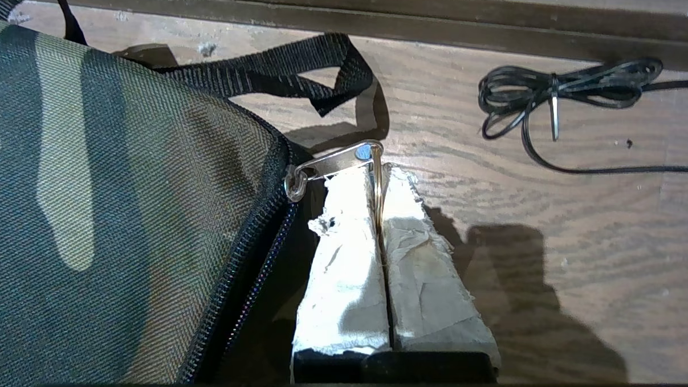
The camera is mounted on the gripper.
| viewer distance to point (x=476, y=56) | 12in |
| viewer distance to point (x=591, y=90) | 11in |
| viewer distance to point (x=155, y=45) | 14in |
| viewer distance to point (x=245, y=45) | 13in |
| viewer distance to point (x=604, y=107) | 11in |
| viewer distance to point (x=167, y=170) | 5in |
